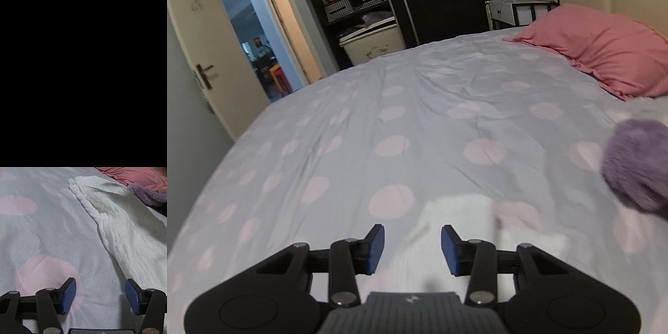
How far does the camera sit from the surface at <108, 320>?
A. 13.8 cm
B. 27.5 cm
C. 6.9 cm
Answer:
A
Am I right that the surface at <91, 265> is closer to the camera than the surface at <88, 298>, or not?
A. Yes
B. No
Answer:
B
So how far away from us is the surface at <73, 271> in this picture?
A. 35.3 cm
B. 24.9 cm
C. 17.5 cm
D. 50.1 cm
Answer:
C
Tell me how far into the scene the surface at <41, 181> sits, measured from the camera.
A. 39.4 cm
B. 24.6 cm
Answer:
A
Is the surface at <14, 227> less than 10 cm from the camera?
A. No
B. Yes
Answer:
A
